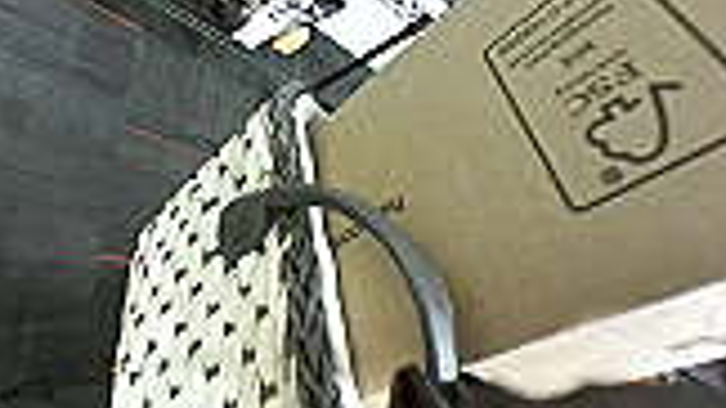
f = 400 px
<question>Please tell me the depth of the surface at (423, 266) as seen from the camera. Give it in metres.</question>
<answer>0.134</answer>
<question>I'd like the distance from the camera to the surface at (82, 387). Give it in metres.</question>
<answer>0.300</answer>
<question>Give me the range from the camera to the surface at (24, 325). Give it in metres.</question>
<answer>0.283</answer>
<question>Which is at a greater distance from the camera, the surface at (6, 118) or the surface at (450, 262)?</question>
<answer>surface at (6, 118)</answer>
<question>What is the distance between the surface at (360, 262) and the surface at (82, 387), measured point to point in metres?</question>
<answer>0.275</answer>
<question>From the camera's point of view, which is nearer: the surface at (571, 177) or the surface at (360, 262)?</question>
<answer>surface at (571, 177)</answer>
